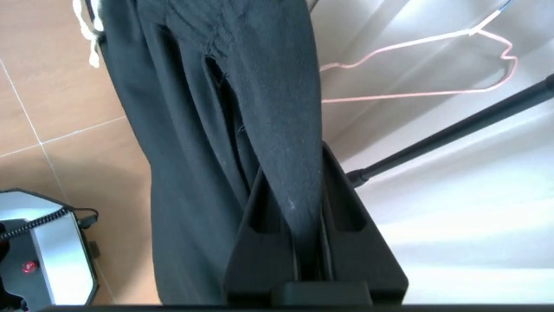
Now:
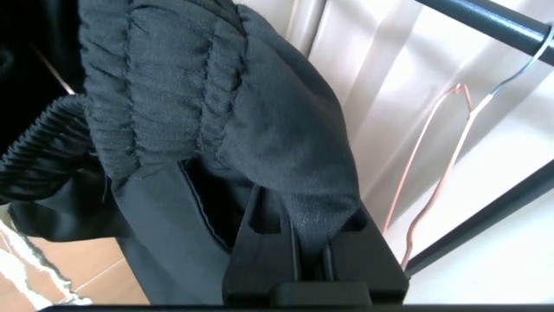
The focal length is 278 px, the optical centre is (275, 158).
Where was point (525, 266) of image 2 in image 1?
[472, 203]
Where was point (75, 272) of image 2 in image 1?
[70, 121]
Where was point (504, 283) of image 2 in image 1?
[448, 214]
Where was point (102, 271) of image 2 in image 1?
[96, 126]
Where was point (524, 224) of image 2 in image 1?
[488, 168]
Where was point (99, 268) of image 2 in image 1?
[94, 122]
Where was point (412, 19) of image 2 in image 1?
out of view
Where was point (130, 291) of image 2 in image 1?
[120, 150]
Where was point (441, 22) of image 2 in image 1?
out of view
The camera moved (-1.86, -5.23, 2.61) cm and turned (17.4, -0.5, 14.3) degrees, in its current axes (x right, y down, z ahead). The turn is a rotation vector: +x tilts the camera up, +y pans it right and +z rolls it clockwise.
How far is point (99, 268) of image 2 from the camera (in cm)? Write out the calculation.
In image 1: (94, 122)
Lens distortion: small
Without the rotation = (94, 122) rotated by (-17.4, 0.5, -14.3) degrees = (99, 253)
Parallax in y = 253 - 268 = -15 px
Pixels from centre = 253 - 158 = 95 px
Depth = (focal length * move down - pixels from centre * move ahead) / parallax = (278 * (-5.23) - 95 * 2.61) / (-15) = (-1453.94 - 247.95) / (-15) = -1701.89 / (-15) = 113.5 cm
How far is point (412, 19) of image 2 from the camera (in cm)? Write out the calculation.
In image 1: out of view, so can't triangulate
Depth by eye: about 50.0 cm
